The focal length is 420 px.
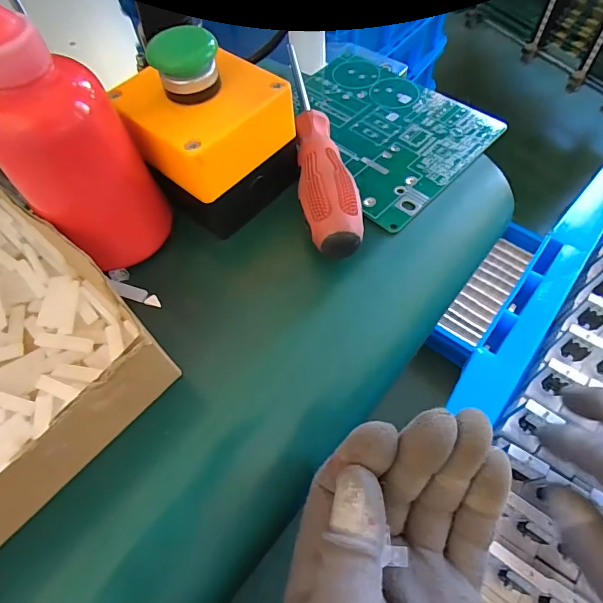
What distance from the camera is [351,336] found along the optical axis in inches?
9.46

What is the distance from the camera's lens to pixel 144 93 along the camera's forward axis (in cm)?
22.9

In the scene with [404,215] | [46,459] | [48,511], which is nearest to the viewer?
[46,459]

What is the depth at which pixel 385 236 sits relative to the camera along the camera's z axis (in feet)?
0.81

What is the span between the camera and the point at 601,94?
131.1 centimetres

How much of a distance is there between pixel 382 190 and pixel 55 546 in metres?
0.25

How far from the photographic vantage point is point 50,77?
6.90 inches

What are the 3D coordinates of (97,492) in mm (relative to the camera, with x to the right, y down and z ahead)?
(-93, 87, 193)

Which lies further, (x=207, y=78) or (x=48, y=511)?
(x=207, y=78)

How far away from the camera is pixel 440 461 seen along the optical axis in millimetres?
176

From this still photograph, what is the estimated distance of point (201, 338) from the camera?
22.9cm

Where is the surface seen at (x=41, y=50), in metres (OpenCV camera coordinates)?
(-0.105, -0.101, 0.171)

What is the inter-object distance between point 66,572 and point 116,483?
1.59 inches

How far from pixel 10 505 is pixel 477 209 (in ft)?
0.95

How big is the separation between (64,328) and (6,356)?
0.102 ft

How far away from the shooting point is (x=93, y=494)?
0.630 ft

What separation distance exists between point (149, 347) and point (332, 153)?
14.7 centimetres

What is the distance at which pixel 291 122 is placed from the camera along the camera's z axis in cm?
23.6

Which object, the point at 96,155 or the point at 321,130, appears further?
the point at 321,130

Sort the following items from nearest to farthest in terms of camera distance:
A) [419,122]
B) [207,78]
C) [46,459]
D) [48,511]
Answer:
[46,459], [48,511], [207,78], [419,122]

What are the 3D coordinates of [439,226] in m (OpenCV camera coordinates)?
(0.085, -0.046, 0.261)

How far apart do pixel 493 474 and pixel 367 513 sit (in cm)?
5.9

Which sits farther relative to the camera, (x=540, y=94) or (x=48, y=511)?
(x=540, y=94)
